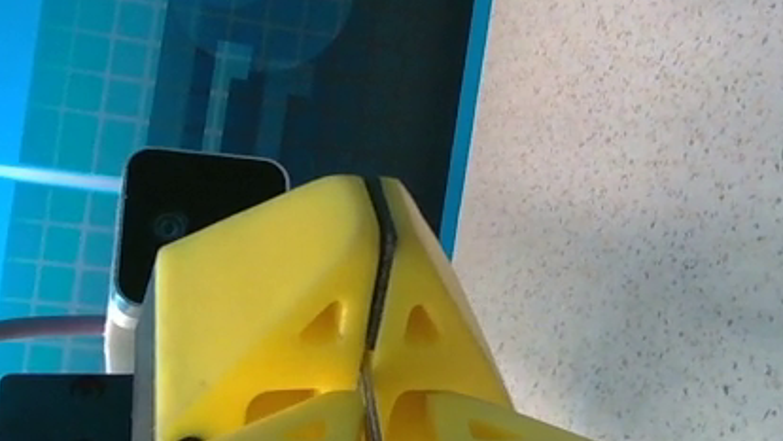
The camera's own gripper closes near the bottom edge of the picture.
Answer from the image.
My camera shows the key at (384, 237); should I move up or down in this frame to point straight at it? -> up
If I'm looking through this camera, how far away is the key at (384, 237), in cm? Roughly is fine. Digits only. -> 9
